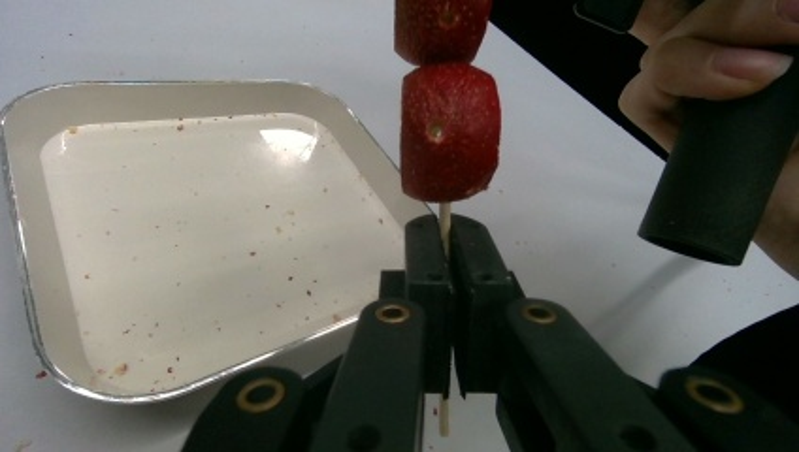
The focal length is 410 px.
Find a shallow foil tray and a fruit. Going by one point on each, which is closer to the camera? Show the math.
Shallow foil tray: pixel (211, 209), depth ≈ 17.5 cm
Fruit: pixel (451, 96), depth ≈ 7.9 cm
Compare the depths: 7.9 < 17.5
Closer: fruit
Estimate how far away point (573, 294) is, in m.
0.225
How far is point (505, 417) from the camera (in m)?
0.072
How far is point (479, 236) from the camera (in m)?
0.092
